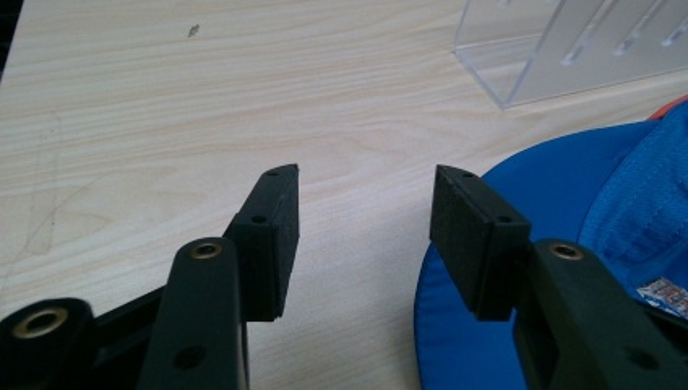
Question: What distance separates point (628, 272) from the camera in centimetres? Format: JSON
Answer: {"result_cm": 14.7}

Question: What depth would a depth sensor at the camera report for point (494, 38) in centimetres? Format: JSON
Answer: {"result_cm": 25.6}

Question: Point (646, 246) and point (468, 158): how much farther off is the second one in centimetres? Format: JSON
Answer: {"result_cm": 5.4}

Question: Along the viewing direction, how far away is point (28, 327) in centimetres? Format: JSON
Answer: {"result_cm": 5.5}

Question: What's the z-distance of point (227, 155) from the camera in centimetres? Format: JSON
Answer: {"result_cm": 18.4}

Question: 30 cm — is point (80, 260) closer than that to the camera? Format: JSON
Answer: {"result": true}

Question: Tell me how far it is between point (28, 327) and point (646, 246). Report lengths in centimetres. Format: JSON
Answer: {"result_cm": 19.0}

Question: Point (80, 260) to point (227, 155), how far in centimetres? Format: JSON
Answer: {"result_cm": 7.9}

